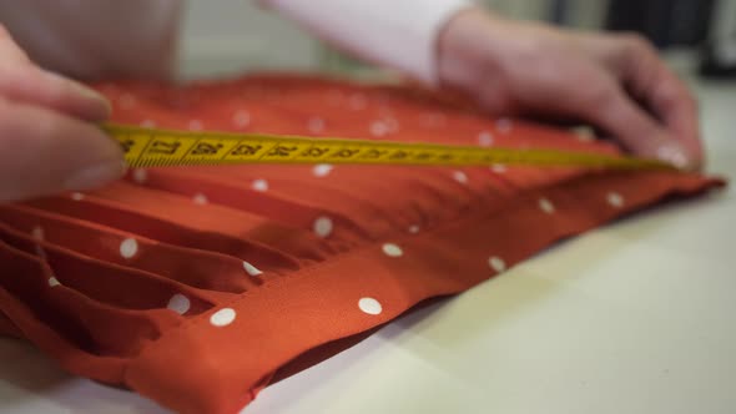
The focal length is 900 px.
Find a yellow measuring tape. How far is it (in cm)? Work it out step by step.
Position in the image: (337, 154)
Opposite edges: (107, 129), (671, 168)
Apparent size = √((671 − 107)² + (168 − 129)²) = 565 px
True size ≈ 22.0 cm
Depth = focal length × true size ÷ apparent size = 900 × 22.0 ÷ 565 = 35.0 cm
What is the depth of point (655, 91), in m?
0.555
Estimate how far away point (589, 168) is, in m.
0.471
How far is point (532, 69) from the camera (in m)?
0.550
